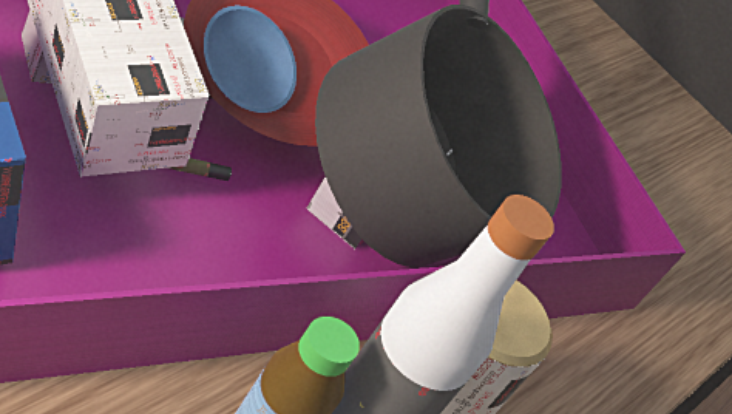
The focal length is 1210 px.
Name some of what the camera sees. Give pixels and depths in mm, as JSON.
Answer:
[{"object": "bottle", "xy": [288, 407], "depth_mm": 662}, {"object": "battery", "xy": [206, 169], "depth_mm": 863}]

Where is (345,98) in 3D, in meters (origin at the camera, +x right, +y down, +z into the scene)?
(-0.014, -0.074, 0.824)

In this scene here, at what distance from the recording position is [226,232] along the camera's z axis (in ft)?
2.766

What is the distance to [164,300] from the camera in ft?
2.282

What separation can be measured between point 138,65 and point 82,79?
34mm

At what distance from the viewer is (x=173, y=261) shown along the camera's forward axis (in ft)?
2.643

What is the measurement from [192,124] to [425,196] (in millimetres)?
157

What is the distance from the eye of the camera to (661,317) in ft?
3.255

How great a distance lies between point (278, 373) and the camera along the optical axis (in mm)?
664

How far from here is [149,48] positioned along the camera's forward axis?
765 millimetres

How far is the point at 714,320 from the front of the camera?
1020 mm

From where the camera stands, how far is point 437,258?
0.859m

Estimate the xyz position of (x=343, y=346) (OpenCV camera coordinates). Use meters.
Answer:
(-0.012, 0.075, 0.653)
